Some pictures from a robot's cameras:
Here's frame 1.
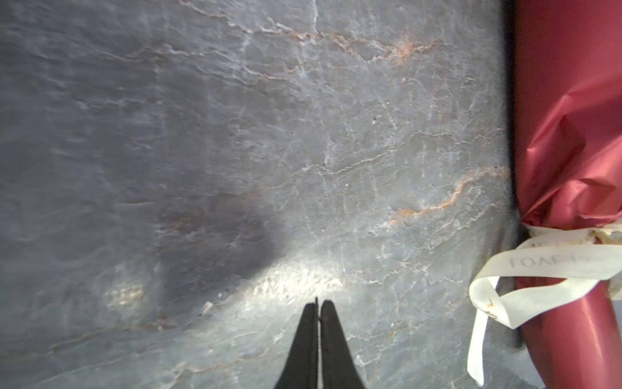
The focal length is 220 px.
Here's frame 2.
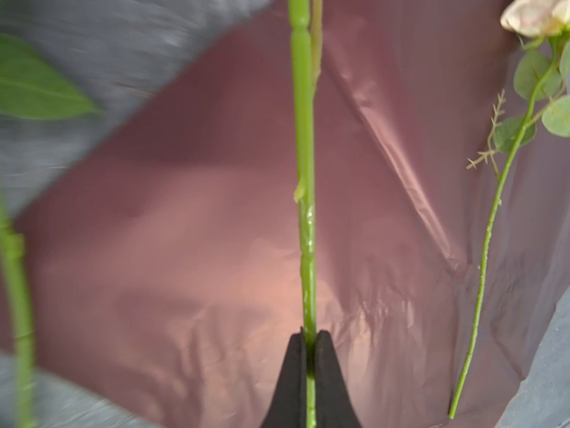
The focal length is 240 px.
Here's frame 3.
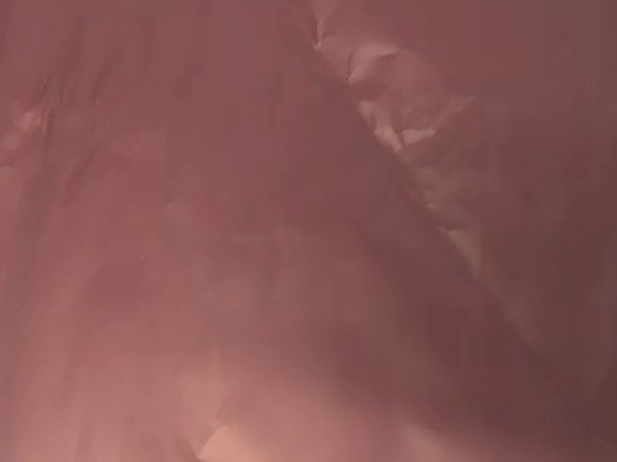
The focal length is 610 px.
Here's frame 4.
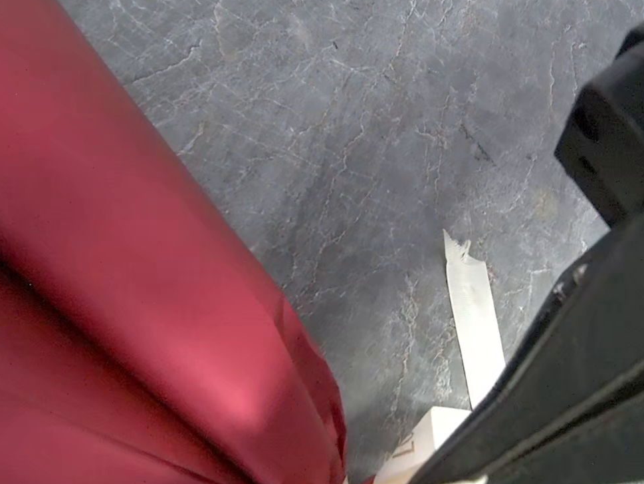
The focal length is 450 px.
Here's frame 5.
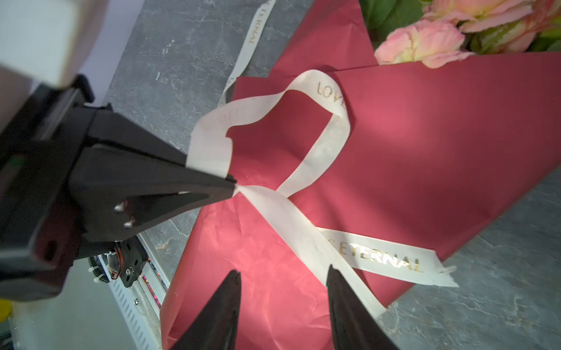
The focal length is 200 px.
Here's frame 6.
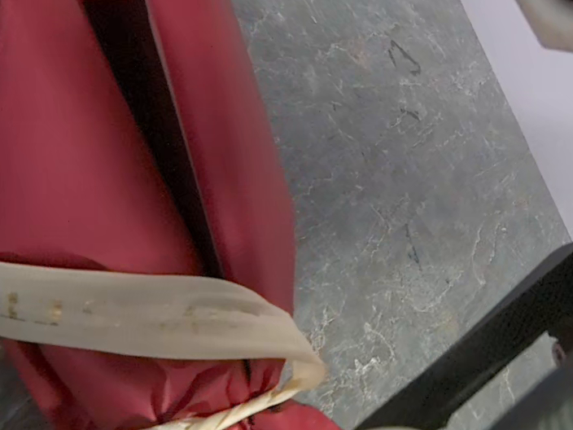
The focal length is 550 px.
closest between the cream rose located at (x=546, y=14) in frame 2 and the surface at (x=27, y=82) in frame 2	the surface at (x=27, y=82) in frame 2
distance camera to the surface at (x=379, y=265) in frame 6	35.5cm
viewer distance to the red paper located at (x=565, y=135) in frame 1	17.2cm
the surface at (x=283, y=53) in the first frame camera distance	10.4cm
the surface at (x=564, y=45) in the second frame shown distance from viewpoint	20.3cm
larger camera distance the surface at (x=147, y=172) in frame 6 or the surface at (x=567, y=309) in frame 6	the surface at (x=147, y=172) in frame 6
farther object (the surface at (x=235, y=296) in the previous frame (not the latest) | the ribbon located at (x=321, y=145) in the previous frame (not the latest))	the ribbon located at (x=321, y=145) in the previous frame (not the latest)
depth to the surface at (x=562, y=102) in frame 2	21.9cm
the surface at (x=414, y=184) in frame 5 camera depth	15.2cm
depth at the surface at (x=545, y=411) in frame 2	42.9cm
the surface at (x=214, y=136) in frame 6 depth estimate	20.2cm
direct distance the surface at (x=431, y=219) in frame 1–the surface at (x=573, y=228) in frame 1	13.5cm
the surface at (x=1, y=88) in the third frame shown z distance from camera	27.3cm
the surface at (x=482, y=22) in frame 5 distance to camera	13.0cm
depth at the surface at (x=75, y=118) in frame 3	26.1cm
